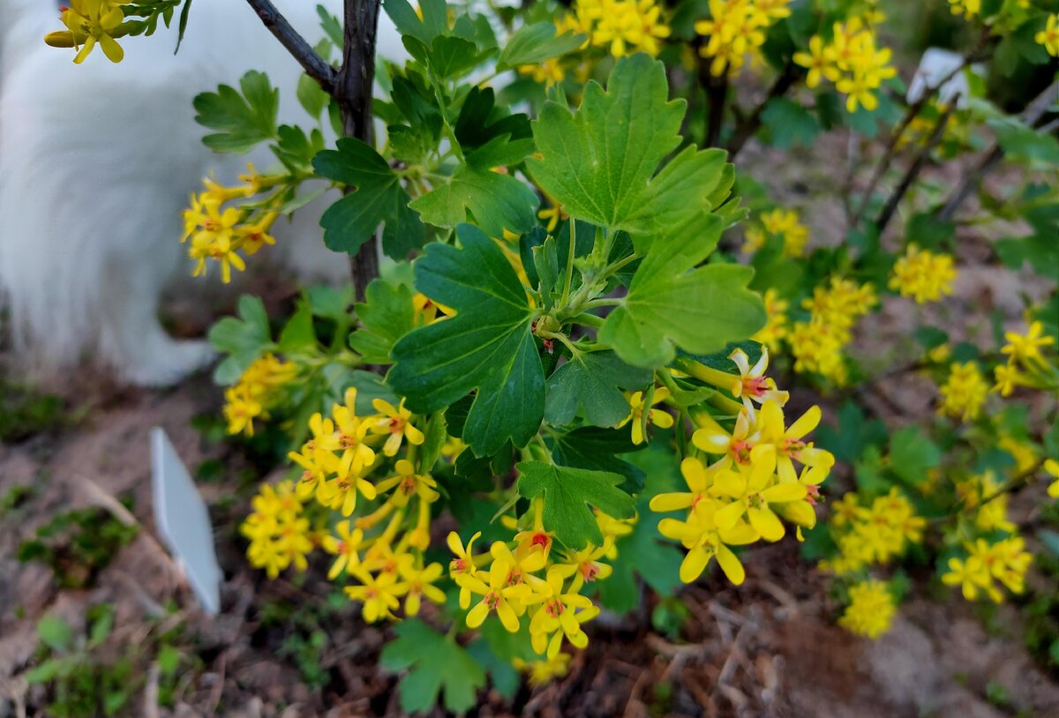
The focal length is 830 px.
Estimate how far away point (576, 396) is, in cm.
15.9
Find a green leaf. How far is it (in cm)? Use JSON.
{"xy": [475, 345], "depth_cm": 15.4}
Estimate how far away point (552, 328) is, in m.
0.17
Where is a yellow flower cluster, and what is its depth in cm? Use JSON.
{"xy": [743, 480], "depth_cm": 14.9}
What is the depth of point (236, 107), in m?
0.21
